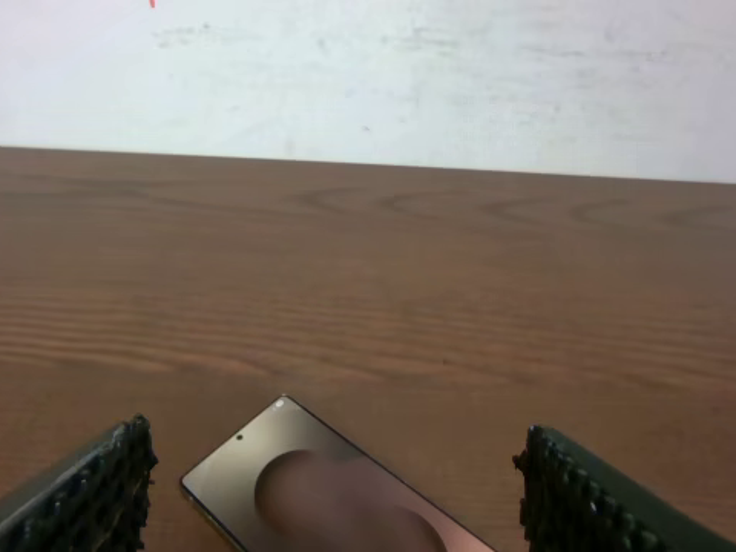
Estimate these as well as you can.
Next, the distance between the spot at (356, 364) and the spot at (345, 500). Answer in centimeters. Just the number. 10.3
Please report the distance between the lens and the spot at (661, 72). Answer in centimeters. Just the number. 56.2
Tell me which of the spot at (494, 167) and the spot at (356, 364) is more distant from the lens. spot at (494, 167)
